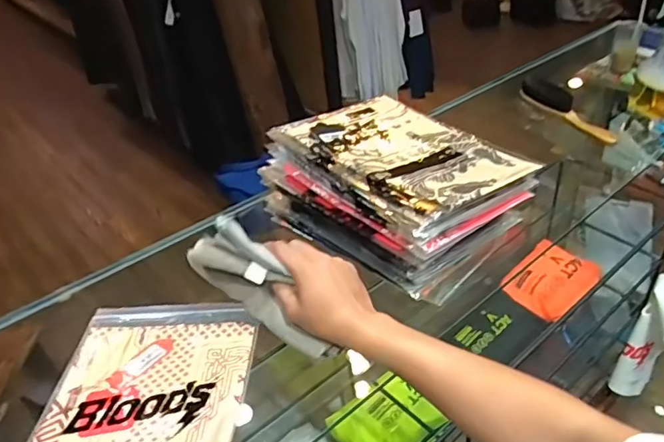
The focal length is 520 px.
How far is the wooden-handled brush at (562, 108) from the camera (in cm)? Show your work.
Edge pixels: (521, 83), (616, 137)
True size parallel to the image plane ≈ 20.2 cm
Size in the image = √((616 − 521)² + (137 − 83)²) = 109 px
Depth = focal length × true size / size in the image = 520 × 20.2 / 109 = 96.4 cm
